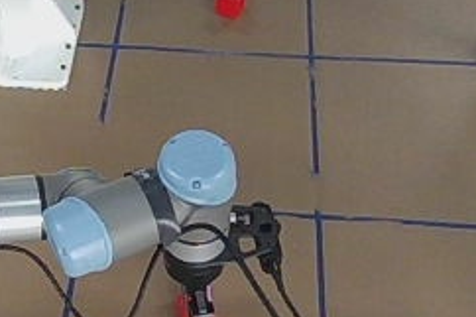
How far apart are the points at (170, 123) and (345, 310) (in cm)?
48.3
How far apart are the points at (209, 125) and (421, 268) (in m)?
0.46
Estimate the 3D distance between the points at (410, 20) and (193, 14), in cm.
45.8
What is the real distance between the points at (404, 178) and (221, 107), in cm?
36.4
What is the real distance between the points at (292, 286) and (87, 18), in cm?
75.3
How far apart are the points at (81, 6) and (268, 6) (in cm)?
39.9
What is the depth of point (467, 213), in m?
1.24
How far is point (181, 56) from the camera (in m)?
1.47
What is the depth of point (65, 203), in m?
0.70
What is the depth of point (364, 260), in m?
1.19
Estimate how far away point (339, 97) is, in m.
1.40
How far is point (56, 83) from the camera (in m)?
1.41
